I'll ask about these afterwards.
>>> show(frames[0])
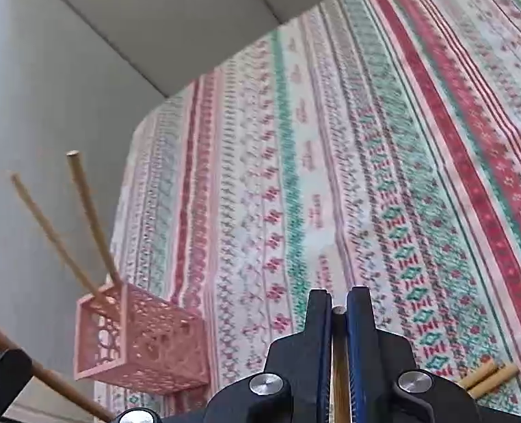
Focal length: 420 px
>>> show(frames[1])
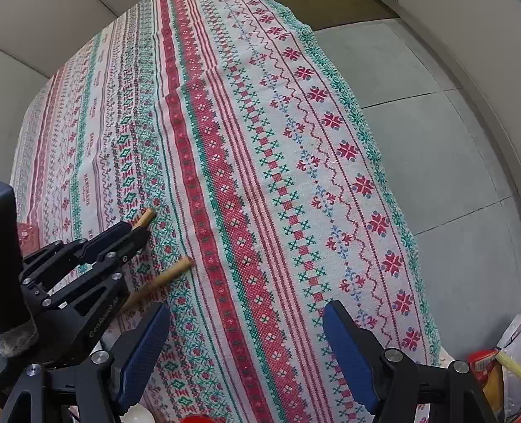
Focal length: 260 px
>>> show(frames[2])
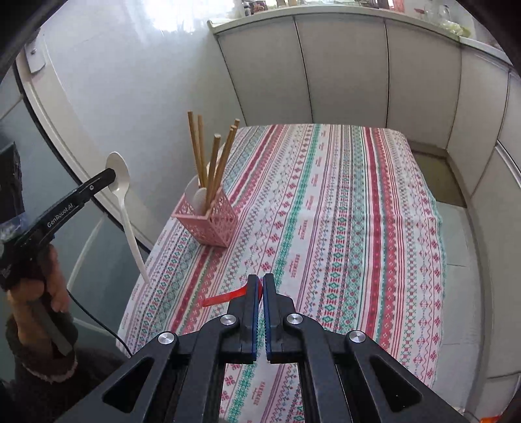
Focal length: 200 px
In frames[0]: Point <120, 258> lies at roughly 54.8 cm from the camera.
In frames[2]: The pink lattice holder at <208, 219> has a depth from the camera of 30.3 cm.
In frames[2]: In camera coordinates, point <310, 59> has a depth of 65.4 cm.
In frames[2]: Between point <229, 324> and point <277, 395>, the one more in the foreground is point <229, 324>.
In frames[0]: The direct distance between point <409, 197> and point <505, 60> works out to 16.9 cm.
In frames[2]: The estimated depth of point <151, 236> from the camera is 48.6 cm.
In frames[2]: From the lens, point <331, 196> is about 39.5 cm away.
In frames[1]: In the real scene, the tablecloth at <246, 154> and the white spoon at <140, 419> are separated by 26.5 cm, point to point.
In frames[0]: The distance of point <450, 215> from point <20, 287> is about 63.7 cm.
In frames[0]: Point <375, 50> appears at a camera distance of 44.4 cm.
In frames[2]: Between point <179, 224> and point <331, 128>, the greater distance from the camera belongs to point <331, 128>.
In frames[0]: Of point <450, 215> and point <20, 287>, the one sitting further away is point <20, 287>.
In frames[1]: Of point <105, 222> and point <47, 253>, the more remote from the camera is point <105, 222>.
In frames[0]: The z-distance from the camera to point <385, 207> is 32.9 cm.
